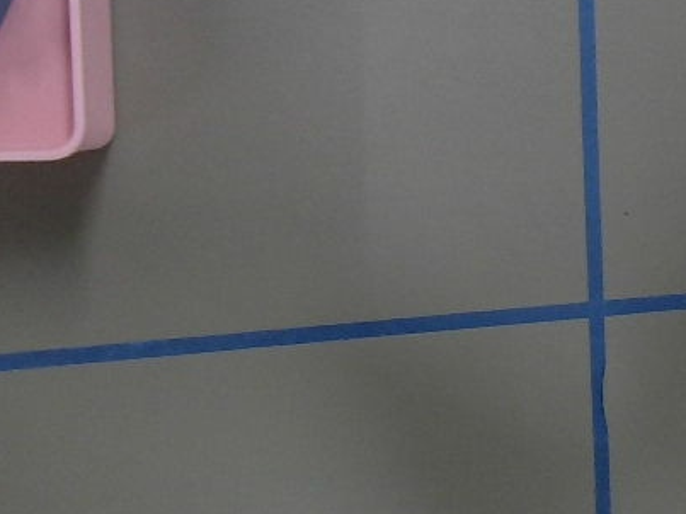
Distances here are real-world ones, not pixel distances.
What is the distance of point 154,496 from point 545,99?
0.324 meters

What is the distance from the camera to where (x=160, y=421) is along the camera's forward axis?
1.507ft

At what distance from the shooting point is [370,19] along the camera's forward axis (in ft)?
1.466

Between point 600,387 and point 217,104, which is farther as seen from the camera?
point 600,387

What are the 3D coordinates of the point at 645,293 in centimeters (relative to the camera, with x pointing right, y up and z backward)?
(18.5, -2.2, -47.1)

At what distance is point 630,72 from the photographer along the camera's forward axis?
1.505 ft

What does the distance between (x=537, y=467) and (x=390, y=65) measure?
0.256 meters

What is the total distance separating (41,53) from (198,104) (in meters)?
0.086

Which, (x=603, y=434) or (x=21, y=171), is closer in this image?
(x=21, y=171)

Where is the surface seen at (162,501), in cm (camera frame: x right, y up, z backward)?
(-10.3, -14.1, -46.3)

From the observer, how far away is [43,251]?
447 millimetres

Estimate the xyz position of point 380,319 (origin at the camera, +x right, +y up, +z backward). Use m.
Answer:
(0.022, -0.036, -0.462)

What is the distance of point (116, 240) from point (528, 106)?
0.816 ft

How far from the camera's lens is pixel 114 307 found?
45.2cm

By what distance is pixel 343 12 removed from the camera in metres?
0.446

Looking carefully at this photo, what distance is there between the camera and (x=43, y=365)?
1.486 ft

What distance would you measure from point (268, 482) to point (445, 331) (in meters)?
0.136

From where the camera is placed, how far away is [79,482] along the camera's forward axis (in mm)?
459

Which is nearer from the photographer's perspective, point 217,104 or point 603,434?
point 217,104

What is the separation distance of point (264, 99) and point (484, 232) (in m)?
0.149

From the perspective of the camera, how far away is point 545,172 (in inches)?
18.14
